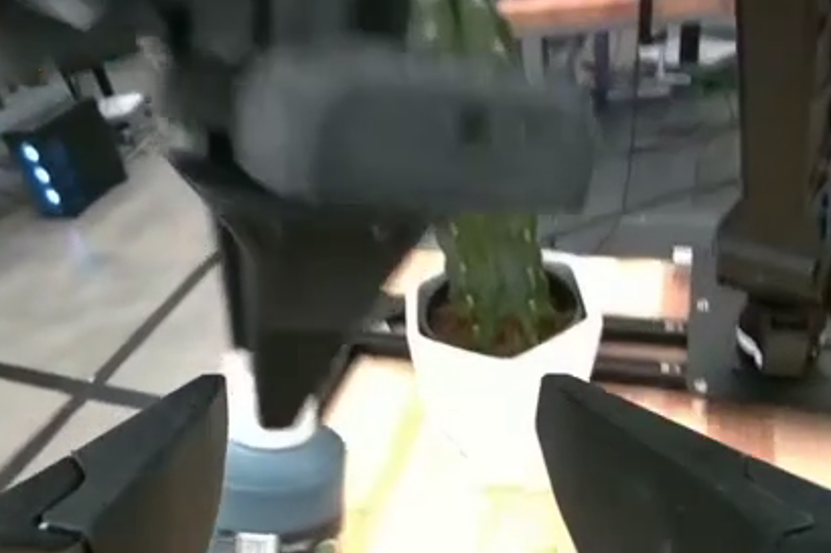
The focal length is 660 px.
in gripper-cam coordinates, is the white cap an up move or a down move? Down.
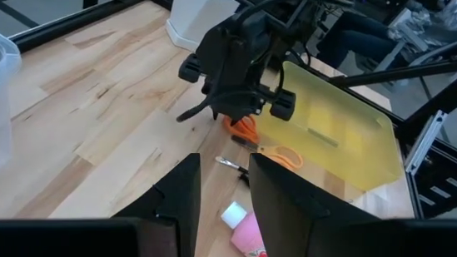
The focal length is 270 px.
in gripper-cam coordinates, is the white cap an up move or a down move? Down.
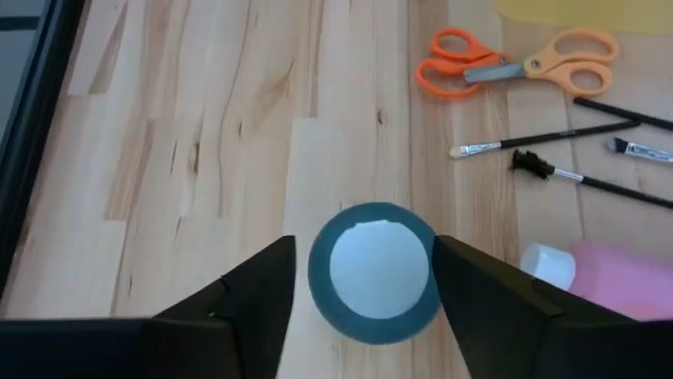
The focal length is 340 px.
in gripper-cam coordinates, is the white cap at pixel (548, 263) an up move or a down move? Down.
